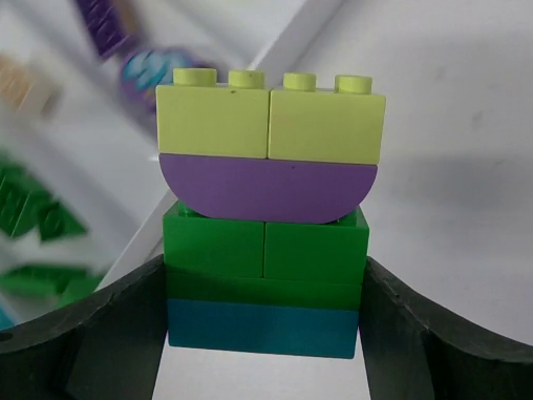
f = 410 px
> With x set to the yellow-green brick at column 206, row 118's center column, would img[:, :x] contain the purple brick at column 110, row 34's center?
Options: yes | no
yes
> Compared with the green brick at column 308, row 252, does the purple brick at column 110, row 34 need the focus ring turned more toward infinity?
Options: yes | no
yes
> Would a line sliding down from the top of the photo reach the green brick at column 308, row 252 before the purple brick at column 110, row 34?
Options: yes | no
no
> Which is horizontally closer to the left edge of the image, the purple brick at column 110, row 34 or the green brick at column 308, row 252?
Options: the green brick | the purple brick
the purple brick
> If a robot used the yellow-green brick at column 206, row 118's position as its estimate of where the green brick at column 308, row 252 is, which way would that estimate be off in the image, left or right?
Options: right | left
left
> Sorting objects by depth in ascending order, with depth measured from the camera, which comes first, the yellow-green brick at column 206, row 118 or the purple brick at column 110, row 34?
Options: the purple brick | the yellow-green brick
the yellow-green brick
